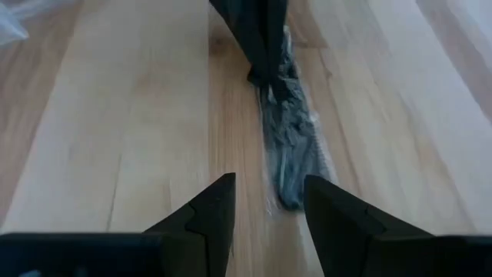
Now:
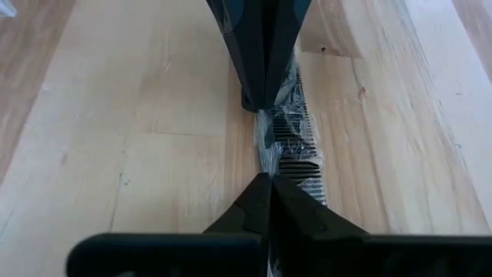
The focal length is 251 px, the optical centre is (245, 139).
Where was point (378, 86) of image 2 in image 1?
[344, 70]
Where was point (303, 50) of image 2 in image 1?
hidden
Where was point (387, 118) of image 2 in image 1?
[353, 95]
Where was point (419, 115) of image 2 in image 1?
[383, 91]
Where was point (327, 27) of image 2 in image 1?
[296, 25]
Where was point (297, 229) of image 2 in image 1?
on the gripper
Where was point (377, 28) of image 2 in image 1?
[341, 22]
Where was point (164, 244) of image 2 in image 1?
on the gripper
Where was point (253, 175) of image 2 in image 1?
moved
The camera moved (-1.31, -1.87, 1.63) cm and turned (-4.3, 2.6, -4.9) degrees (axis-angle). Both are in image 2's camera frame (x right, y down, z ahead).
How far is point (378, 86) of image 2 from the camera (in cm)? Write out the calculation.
In image 1: (344, 70)
Lens distortion: small
With the camera's turn undone = (344, 70) rotated by (4.3, -2.6, 4.9) degrees = (339, 59)
Shift in x = 339 - 378 = -39 px
Pixels from centre = 339 - 245 = 94 px
Depth = (focal length · move right - pixels from centre · move ahead) / shift = (251 · (-1.31) - 94 · 1.63) / (-39) = (-328.81 - 153.22) / (-39) = -482.03 / (-39) = 12.4 cm
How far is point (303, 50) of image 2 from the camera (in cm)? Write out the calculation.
In image 1: hidden, so can't triangulate
Estimated depth ≈ 12.4 cm
